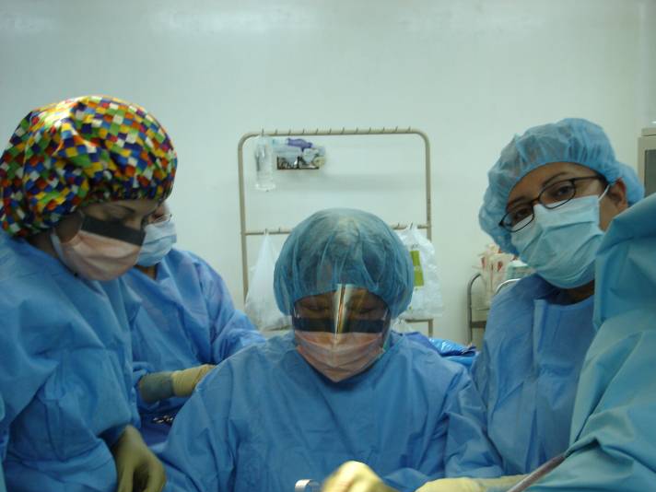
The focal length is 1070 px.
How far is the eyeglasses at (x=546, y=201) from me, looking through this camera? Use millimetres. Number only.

1437

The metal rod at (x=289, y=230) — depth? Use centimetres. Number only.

282.9

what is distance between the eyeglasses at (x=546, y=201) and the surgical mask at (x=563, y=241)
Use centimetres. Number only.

6.8

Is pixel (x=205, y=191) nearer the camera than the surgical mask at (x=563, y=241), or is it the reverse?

surgical mask at (x=563, y=241)

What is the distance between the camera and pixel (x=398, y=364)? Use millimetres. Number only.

1430

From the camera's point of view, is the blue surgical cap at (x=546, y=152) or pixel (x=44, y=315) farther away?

blue surgical cap at (x=546, y=152)

